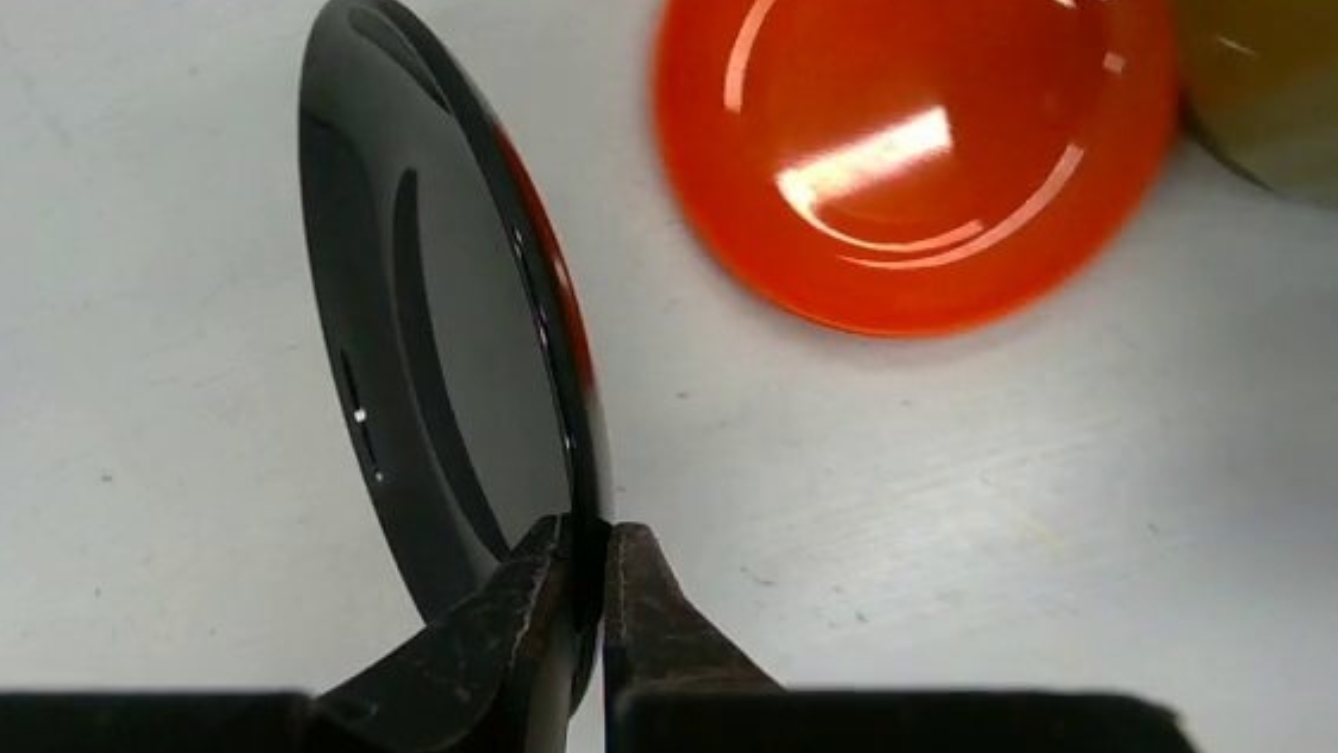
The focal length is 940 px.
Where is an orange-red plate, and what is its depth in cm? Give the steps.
Location: (920, 84)
Edges: (653, 97), (1177, 97)
Size in the image = 1177 − 653 = 524 px
Actual size ≈ 15.0 cm
Depth = focal length × actual size ÷ size in the image = 940 × 15.0 ÷ 524 = 26.9 cm
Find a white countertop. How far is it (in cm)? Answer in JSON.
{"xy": [98, 167], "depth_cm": 32.2}
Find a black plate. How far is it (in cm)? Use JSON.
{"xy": [436, 334], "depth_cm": 20.4}
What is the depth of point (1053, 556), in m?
0.298
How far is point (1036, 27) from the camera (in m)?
0.270
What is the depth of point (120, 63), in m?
0.317
